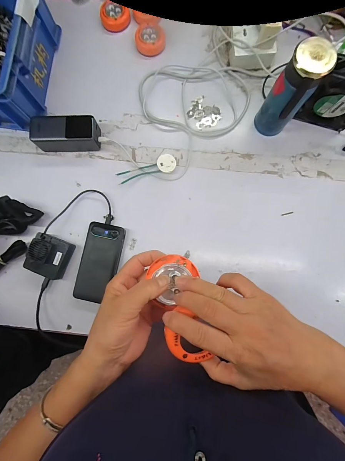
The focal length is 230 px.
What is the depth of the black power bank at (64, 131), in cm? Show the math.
Edges: (28, 134), (101, 133)
True size parallel to the image plane ≈ 15.2 cm
Size in pixels = sqrt((101 - 28)^2 + (134 - 133)^2) = 73 px
Distance from the camera = focal length * true size / size in pixels = 230 * 15.2 / 73 = 47.9 cm
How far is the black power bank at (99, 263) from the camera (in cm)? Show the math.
Edges: (109, 224), (90, 301)
True size parallel to the image plane ≈ 16.3 cm
Size in pixels = sqrt((109 - 90)^2 + (301 - 224)^2) = 79 px
Distance from the camera = focal length * true size / size in pixels = 230 * 16.3 / 79 = 47.5 cm
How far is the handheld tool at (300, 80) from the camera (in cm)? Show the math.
Edges: (329, 40), (255, 128)
True size parallel to the image plane ≈ 20.7 cm
Size in pixels = sqrt((329 - 255)^2 + (128 - 40)^2) = 115 px
Distance from the camera = focal length * true size / size in pixels = 230 * 20.7 / 115 = 41.4 cm
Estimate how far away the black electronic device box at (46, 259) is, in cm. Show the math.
Edges: (28, 247), (68, 265)
True size parallel to the image plane ≈ 8.8 cm
Size in pixels = sqrt((68 - 28)^2 + (265 - 247)^2) = 44 px
Distance from the camera = focal length * true size / size in pixels = 230 * 8.8 / 44 = 46.0 cm
